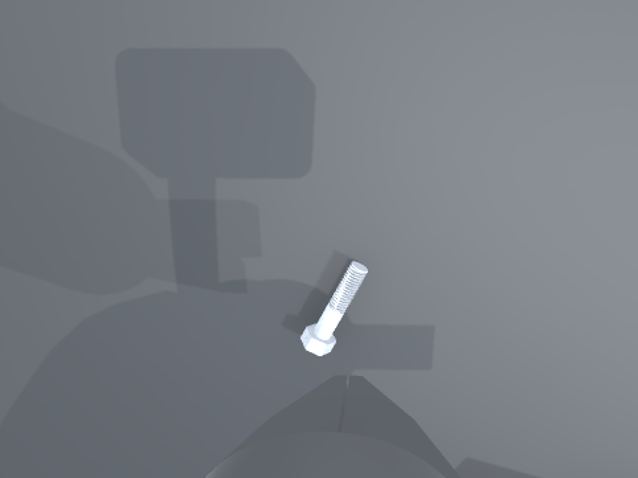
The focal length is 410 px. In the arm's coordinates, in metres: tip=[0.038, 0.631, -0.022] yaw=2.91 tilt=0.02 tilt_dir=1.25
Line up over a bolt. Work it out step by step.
Bolt: pixel (322, 333)
Where the gripper would land: (357, 321)
Error right in the image: about -0.013 m
Error up in the image: about 0.000 m
Image right, in the arm's axes = (cos(yaw), sin(yaw)) = (cos(2.91), sin(2.91)) = (-0.973, 0.230)
Image up, in the arm's axes = (-sin(yaw), cos(yaw)) = (-0.230, -0.973)
Move = error right * image right + error up * image up = -0.013 * (-0.973, 0.230) + 0.000 * (-0.230, -0.973) = (0.013, -0.003) m
Goal = tip + move = (0.038, 0.631) + (0.013, -0.003) = (0.051, 0.628) m
Distance to move = sqrt(0.013^2 + (-0.003)^2) = 0.013 m
Lined up before moving (within 0.02 m)? 0.013 < 0.02, so yes
